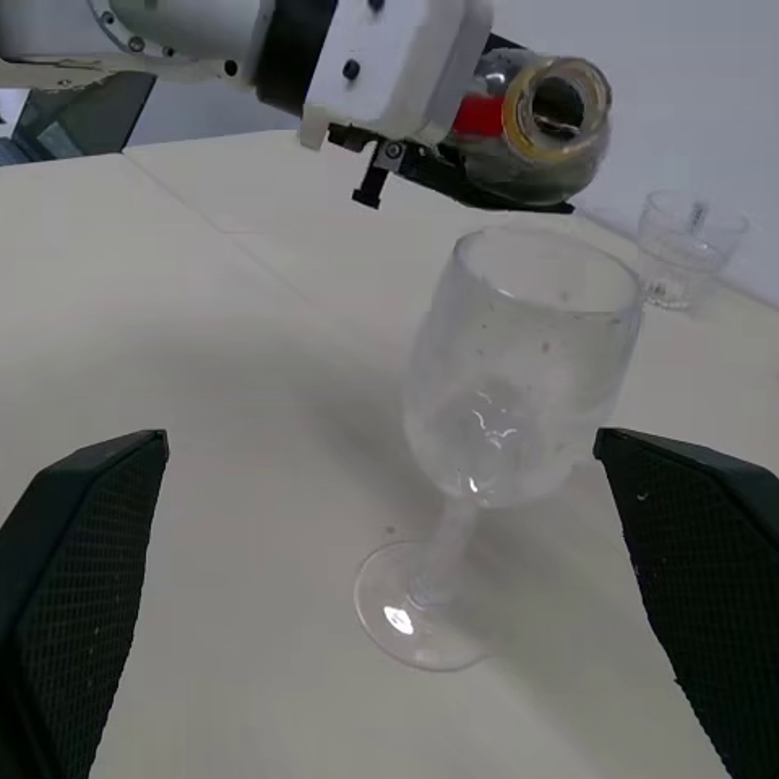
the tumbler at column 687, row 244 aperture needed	0.081 m
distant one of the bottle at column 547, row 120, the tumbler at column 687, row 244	the tumbler
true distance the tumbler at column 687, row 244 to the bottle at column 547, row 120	0.437 m
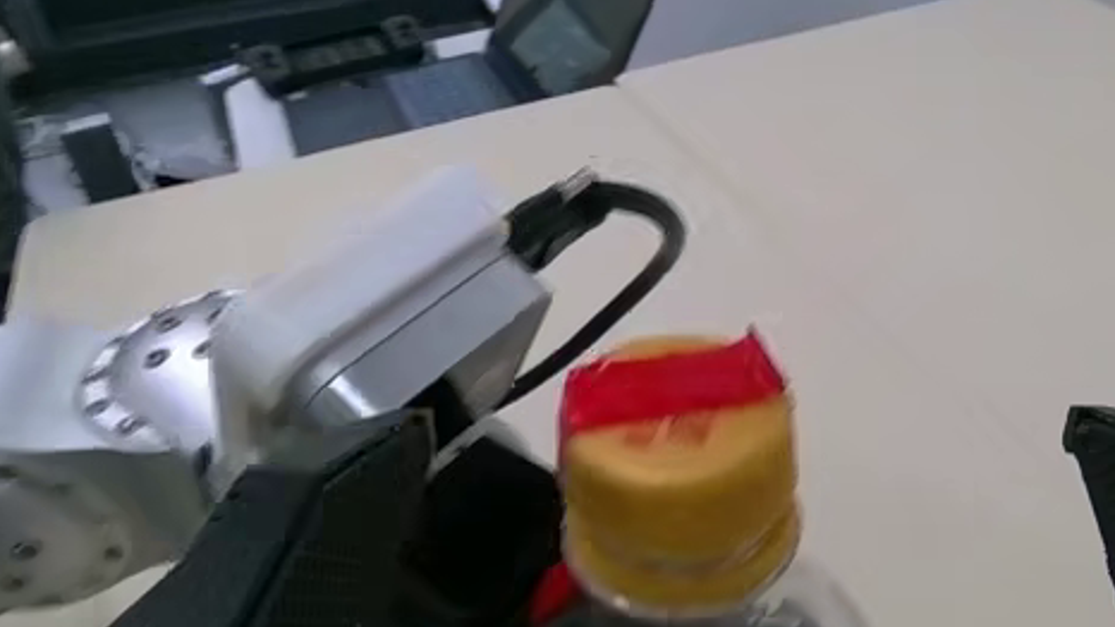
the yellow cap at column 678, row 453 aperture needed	0.028 m
